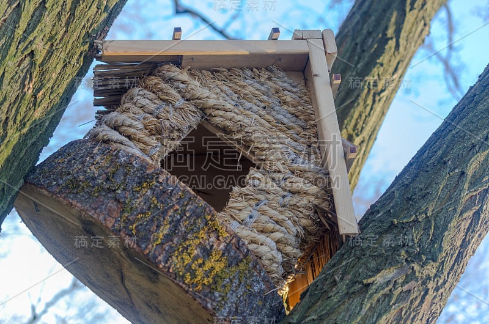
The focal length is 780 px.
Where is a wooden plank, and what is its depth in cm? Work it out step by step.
Location: (209, 52)
Edges: (103, 51), (307, 54)
Apparent size = √((307 - 103)² + (54 - 51)²) = 204 px
Actual size ≈ 26.8 cm
Distance from the camera = focal length · actual size / apparent size = 780 · 26.8 / 204 = 102.5 cm
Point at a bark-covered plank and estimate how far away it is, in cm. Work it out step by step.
Location: (160, 231)
Edges: (32, 174), (281, 317)
Apparent size = √((281 - 32)² + (317 - 174)²) = 287 px
Actual size ≈ 32.5 cm
Distance from the camera = focal length · actual size / apparent size = 780 · 32.5 / 287 = 88.3 cm
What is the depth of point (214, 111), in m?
1.003
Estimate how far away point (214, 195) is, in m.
1.295
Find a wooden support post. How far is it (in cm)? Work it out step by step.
Location: (330, 136)
Edges: (312, 39), (348, 233)
Apparent size = √((348 - 312)² + (233 - 39)²) = 197 px
Actual size ≈ 25.4 cm
Distance from the camera = focal length · actual size / apparent size = 780 · 25.4 / 197 = 100.6 cm
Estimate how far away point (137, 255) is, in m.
0.856
